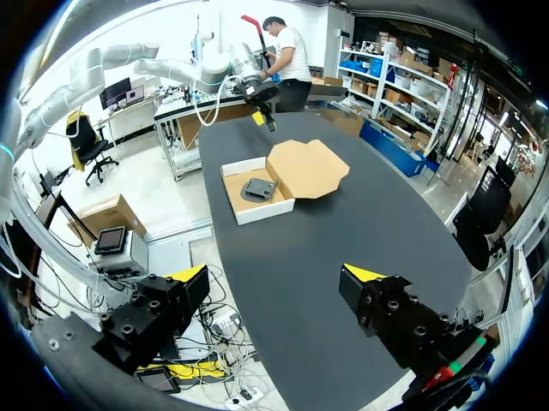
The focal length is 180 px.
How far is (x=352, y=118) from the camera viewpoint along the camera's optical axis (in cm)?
210.2

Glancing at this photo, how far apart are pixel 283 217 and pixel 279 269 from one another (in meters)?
0.136

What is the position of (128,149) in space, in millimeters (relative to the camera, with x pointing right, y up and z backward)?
(-2597, 995, -2251)

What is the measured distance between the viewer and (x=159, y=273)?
3.024ft

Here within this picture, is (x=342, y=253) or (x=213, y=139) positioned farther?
(x=213, y=139)

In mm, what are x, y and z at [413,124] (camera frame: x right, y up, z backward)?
(2469, 1469, -2297)

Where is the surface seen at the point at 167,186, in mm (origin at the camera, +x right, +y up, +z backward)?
(-1107, 203, -1594)

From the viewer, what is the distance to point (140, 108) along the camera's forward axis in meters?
2.297

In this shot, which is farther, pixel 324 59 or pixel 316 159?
pixel 324 59

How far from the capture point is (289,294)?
31.2 cm

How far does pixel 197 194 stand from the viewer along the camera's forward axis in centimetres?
151.6

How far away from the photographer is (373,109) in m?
2.471

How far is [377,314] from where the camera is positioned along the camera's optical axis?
60 millimetres

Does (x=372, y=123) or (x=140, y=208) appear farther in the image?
(x=372, y=123)

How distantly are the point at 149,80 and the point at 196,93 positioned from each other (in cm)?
197.7

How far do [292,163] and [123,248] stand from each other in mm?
1052

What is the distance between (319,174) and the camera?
0.478m

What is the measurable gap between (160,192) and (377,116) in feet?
11.051

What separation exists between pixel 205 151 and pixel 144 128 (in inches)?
130.61

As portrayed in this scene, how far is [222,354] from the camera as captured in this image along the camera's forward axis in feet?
2.231

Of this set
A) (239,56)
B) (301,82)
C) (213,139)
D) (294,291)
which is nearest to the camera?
(294,291)

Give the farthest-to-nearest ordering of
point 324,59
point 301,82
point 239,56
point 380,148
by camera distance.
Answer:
point 324,59
point 380,148
point 301,82
point 239,56

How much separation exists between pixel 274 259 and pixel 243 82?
56.3cm
